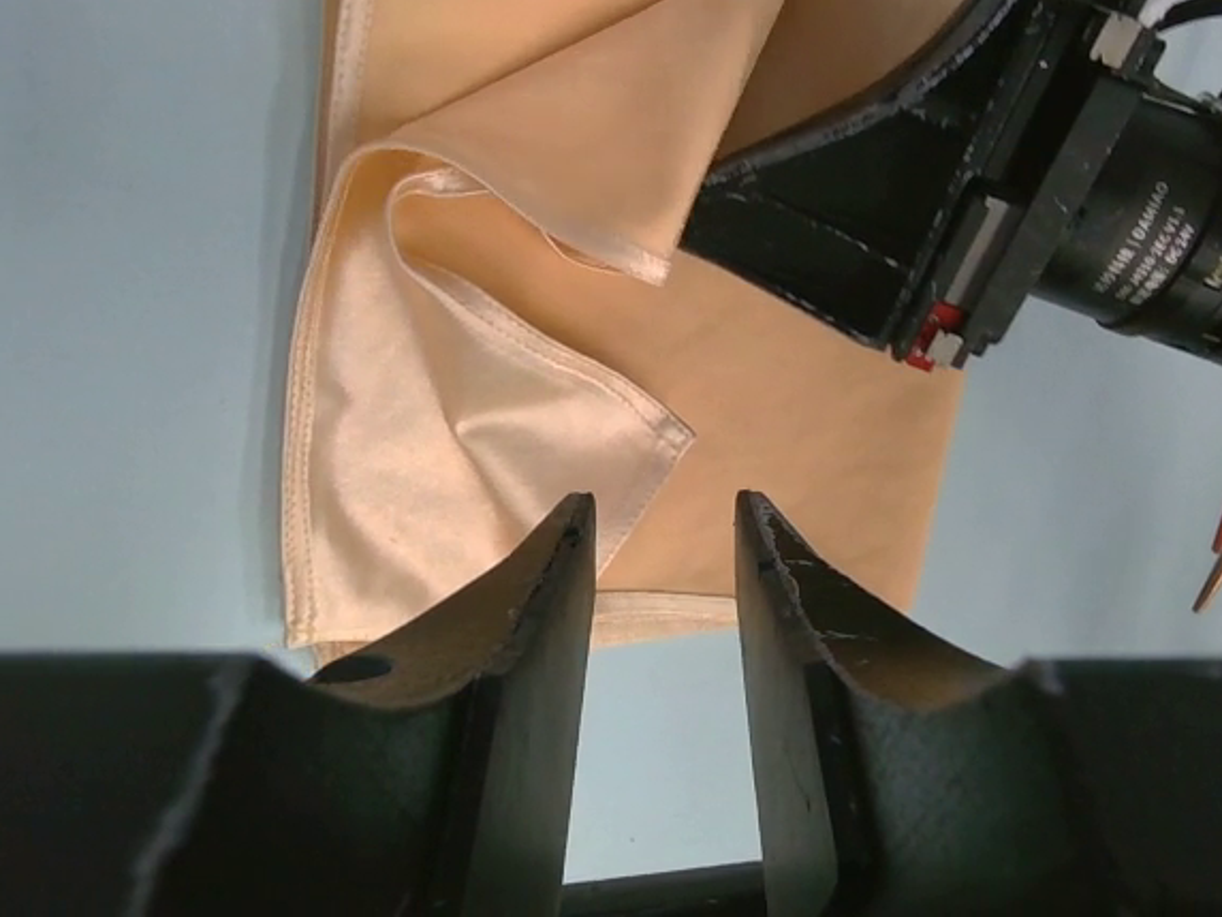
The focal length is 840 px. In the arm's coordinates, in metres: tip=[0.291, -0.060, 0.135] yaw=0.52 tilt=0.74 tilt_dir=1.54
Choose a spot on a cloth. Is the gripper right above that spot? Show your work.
Cloth: at (547, 60)
Spot straight below the gripper: (489, 372)
Error right in the image: about 0.021 m
Error up in the image: about 0.091 m
Image right, in the arm's axes = (cos(yaw), sin(yaw)) = (cos(0.52), sin(0.52)) = (0.868, 0.497)
Image up, in the arm's axes = (-sin(yaw), cos(yaw)) = (-0.497, 0.868)
Move = error right * image right + error up * image up = 0.021 * (0.868, 0.497) + 0.091 * (-0.497, 0.868) = (-0.027, 0.089) m
Target = tip + move = (0.291, -0.060) + (-0.027, 0.089) = (0.264, 0.029) m
Distance to move = sqrt((-0.027)^2 + 0.089^2) = 0.093 m
Lined up (within 0.02 m)? 0.093 >= 0.02, so no
